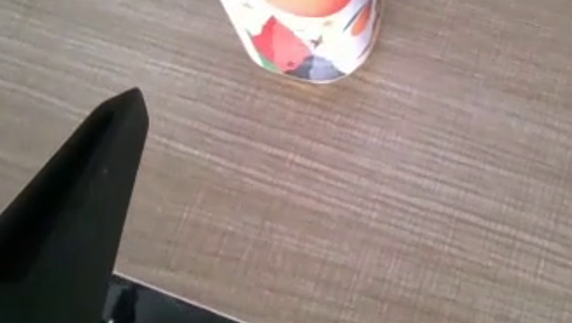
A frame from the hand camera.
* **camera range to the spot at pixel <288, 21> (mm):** 205
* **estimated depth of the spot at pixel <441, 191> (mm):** 259
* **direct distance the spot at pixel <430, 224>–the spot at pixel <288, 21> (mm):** 115
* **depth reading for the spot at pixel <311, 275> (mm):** 255
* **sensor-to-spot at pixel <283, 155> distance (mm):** 269
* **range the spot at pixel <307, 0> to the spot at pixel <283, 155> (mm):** 95
